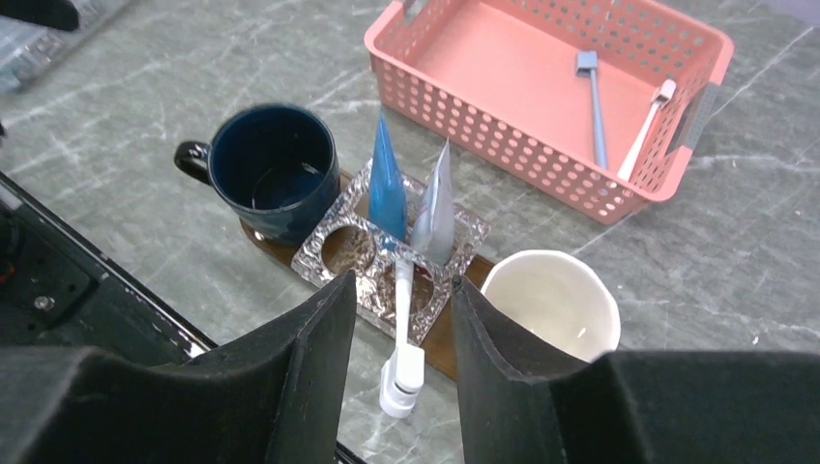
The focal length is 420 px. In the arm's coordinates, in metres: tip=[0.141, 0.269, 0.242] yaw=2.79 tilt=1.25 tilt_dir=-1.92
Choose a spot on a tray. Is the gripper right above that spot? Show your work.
Tray: pixel (439, 350)
Where the gripper would land: (406, 327)
Offset right in the image: about 0.024 m
Offset up in the image: about -0.002 m
Image right, in the arm's axes = (cos(yaw), sin(yaw)) = (cos(2.79), sin(2.79)) = (-0.939, 0.344)
Image up, in the arm's axes = (-sin(yaw), cos(yaw)) = (-0.344, -0.939)
Move = offset right * image right + offset up * image up = 0.024 * (-0.939, 0.344) + (-0.002) * (-0.344, -0.939) = (-0.022, 0.010) m
Goal = tip + move = (0.141, 0.269) + (-0.022, 0.010) = (0.119, 0.279) m
Length of the move = sqrt((-0.022)^2 + 0.010^2) = 0.024 m
Lined up (within 0.02 m)? 0.024 >= 0.02, so no
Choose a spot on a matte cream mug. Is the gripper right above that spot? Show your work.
Matte cream mug: pixel (541, 287)
Where the gripper would land: (406, 327)
Offset right in the image: about 0.082 m
Offset up in the image: about 0.026 m
Image right, in the arm's axes = (cos(yaw), sin(yaw)) = (cos(2.79), sin(2.79)) = (-0.939, 0.344)
Image up, in the arm's axes = (-sin(yaw), cos(yaw)) = (-0.344, -0.939)
Move = offset right * image right + offset up * image up = 0.082 * (-0.939, 0.344) + 0.026 * (-0.344, -0.939) = (-0.086, 0.004) m
Goal = tip + move = (0.141, 0.269) + (-0.086, 0.004) = (0.055, 0.273) m
Length of the move = sqrt((-0.086)^2 + 0.004^2) = 0.086 m
Lined up (within 0.02 m)? 0.086 >= 0.02, so no
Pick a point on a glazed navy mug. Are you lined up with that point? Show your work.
Glazed navy mug: pixel (266, 163)
Where the gripper would land: (406, 327)
Offset right in the image: about -0.124 m
Offset up in the image: about 0.149 m
Image right, in the arm's axes = (cos(yaw), sin(yaw)) = (cos(2.79), sin(2.79)) = (-0.939, 0.344)
Image up, in the arm's axes = (-sin(yaw), cos(yaw)) = (-0.344, -0.939)
Move = offset right * image right + offset up * image up = -0.124 * (-0.939, 0.344) + 0.149 * (-0.344, -0.939) = (0.065, -0.183) m
Goal = tip + move = (0.141, 0.269) + (0.065, -0.183) = (0.206, 0.086) m
Length of the move = sqrt(0.065^2 + (-0.183)^2) = 0.194 m
Lined up (within 0.02 m)? 0.194 >= 0.02, so no
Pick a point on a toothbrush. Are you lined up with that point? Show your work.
Toothbrush: pixel (664, 92)
Where the gripper would land: (406, 327)
Offset right in the image: about 0.269 m
Offset up in the image: about 0.265 m
Image right, in the arm's axes = (cos(yaw), sin(yaw)) = (cos(2.79), sin(2.79)) = (-0.939, 0.344)
Image up, in the arm's axes = (-sin(yaw), cos(yaw)) = (-0.344, -0.939)
Move = offset right * image right + offset up * image up = 0.269 * (-0.939, 0.344) + 0.265 * (-0.344, -0.939) = (-0.344, -0.156) m
Goal = tip + move = (0.141, 0.269) + (-0.344, -0.156) = (-0.203, 0.113) m
Length of the move = sqrt((-0.344)^2 + (-0.156)^2) = 0.378 m
Lined up (within 0.02 m)? 0.378 >= 0.02, so no
